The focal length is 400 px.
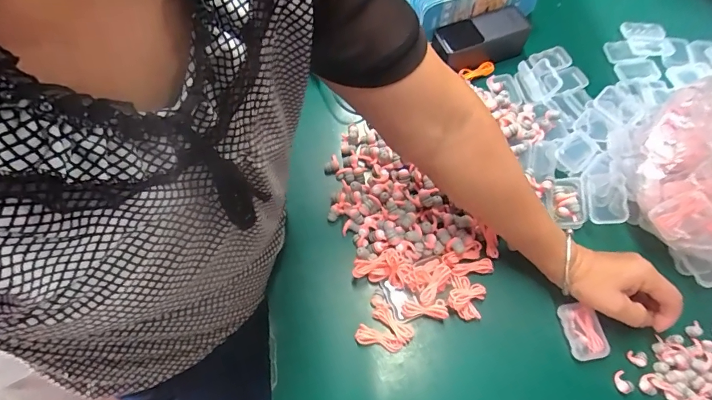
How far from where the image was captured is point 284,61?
0.30 meters

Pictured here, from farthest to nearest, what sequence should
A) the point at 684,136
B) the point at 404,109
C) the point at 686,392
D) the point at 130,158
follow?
the point at 684,136 → the point at 686,392 → the point at 404,109 → the point at 130,158

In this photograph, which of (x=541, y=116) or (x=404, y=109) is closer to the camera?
(x=404, y=109)

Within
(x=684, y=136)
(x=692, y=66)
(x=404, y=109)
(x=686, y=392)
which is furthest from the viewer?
(x=692, y=66)

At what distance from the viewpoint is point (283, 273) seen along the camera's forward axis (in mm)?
471

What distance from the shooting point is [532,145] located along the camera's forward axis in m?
0.49

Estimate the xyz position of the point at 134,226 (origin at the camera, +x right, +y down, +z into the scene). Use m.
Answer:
(-0.131, 0.016, 0.236)

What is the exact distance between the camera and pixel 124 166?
8.04 inches

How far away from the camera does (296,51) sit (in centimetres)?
29.3

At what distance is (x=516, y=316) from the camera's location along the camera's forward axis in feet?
1.46

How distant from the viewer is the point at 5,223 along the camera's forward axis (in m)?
0.18

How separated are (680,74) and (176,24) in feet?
2.30

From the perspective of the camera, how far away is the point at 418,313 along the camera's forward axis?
1.394 ft

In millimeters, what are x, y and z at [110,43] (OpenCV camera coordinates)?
(-115, -73, 187)

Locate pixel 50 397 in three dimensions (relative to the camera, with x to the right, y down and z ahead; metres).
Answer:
(-0.585, 0.378, 0.767)

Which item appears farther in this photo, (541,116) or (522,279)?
(541,116)

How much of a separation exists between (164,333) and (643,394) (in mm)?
459

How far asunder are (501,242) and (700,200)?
0.20m

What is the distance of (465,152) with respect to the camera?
1.169 ft

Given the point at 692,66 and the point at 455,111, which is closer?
the point at 455,111

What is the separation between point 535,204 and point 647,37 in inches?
17.86

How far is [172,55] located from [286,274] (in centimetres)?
30.5

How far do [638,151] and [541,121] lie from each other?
114mm
